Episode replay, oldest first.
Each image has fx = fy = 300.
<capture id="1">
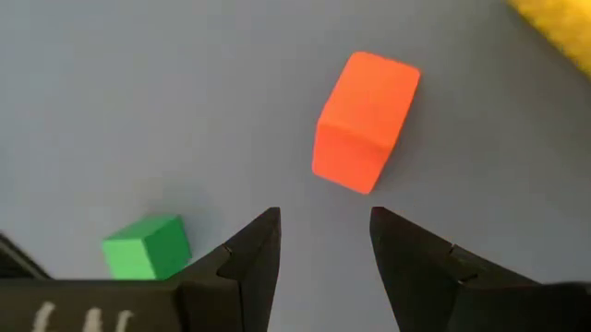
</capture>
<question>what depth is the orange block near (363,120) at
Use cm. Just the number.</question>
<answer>11.8</answer>
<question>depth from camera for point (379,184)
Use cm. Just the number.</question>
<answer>14.1</answer>
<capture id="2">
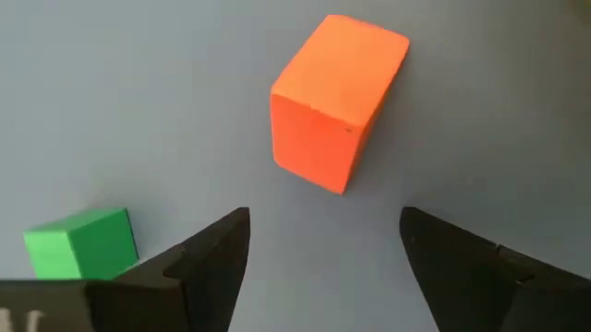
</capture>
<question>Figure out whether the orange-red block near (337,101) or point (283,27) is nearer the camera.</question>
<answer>orange-red block near (337,101)</answer>
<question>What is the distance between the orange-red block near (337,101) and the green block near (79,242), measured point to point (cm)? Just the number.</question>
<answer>13.4</answer>
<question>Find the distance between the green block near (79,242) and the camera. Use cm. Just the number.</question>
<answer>13.6</answer>
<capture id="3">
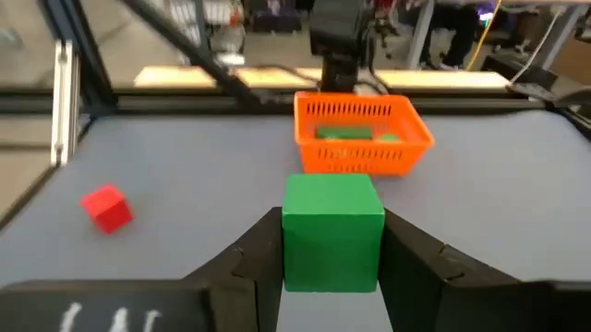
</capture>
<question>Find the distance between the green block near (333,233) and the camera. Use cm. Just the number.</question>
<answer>8.7</answer>
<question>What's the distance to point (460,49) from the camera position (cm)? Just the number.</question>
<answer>268.3</answer>
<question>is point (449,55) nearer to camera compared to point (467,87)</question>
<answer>No</answer>
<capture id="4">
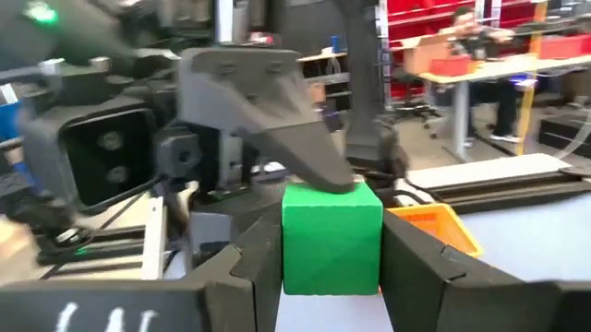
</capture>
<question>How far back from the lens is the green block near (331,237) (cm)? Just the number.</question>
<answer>8.8</answer>
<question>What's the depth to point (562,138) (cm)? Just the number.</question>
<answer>240.7</answer>
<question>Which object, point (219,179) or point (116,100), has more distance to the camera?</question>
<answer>point (219,179)</answer>
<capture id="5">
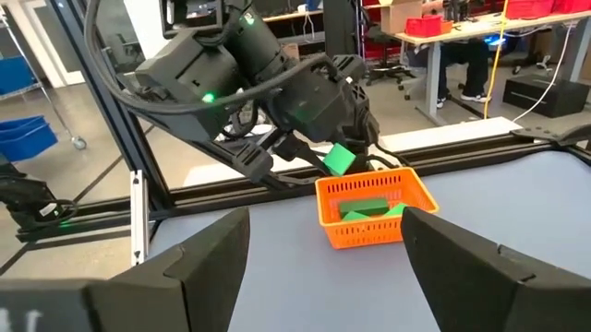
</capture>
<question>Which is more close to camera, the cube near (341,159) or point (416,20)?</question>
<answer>cube near (341,159)</answer>
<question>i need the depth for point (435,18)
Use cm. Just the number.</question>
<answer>203.9</answer>
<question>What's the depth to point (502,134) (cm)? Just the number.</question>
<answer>57.4</answer>
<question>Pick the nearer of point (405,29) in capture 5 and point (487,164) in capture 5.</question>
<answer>point (487,164) in capture 5</answer>
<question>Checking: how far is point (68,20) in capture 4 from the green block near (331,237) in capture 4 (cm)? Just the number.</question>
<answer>18.4</answer>
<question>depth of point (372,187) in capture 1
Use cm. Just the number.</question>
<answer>13.6</answer>
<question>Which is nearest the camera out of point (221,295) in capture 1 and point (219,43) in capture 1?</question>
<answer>point (221,295) in capture 1</answer>
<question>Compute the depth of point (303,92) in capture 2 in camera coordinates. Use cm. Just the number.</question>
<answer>8.6</answer>
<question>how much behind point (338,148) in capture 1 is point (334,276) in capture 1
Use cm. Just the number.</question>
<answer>3.6</answer>
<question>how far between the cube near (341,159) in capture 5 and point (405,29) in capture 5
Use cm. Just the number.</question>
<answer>237.5</answer>
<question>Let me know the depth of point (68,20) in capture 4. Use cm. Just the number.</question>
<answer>16.1</answer>
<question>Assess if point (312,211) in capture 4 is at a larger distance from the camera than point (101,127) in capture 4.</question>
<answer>No</answer>
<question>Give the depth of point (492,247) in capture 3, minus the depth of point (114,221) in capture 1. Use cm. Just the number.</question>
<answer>8.2</answer>
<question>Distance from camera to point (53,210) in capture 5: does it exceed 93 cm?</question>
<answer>No</answer>
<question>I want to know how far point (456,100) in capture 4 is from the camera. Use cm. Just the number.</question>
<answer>243.6</answer>
